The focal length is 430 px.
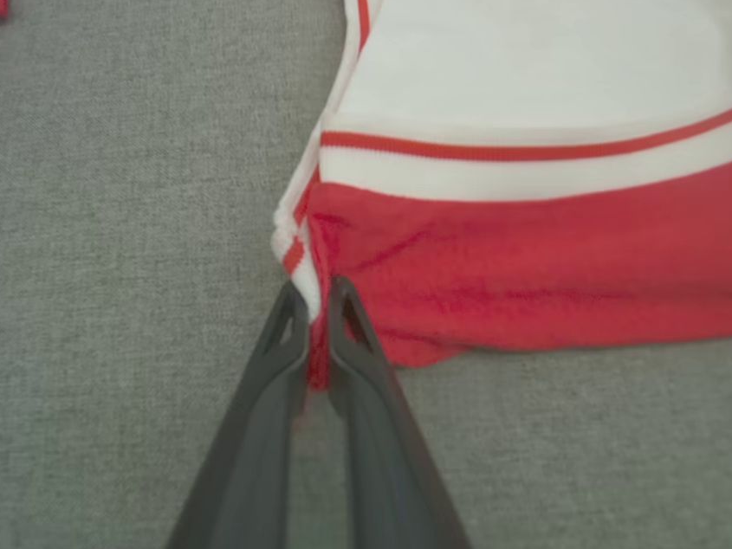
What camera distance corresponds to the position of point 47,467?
0.09 m

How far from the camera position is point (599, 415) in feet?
0.36

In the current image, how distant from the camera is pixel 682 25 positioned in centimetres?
15.1

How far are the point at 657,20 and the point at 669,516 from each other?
0.496 feet

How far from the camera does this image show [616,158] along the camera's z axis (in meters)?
0.13

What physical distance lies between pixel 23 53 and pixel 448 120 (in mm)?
152

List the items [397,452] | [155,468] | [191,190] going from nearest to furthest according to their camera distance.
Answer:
[397,452], [155,468], [191,190]

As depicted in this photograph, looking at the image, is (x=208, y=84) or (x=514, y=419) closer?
(x=514, y=419)

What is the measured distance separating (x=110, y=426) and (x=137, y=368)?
15 mm

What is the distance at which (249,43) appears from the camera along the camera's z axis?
138mm

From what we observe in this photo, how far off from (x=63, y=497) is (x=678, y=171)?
0.18 m

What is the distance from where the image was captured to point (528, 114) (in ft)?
0.44

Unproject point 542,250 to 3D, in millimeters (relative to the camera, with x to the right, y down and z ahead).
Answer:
(45, -6, 117)

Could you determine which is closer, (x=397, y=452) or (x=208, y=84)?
(x=397, y=452)

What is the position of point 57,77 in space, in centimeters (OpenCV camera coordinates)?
(-10.6, -6.9, 12.9)

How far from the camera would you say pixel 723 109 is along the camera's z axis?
139 mm

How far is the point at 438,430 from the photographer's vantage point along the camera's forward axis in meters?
0.10

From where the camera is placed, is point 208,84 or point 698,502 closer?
point 698,502

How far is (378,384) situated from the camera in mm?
73

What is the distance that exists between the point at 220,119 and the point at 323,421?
9.5cm

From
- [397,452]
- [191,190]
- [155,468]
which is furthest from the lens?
[191,190]

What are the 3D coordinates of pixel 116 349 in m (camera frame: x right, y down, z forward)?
(-0.065, 0.020, 0.102)
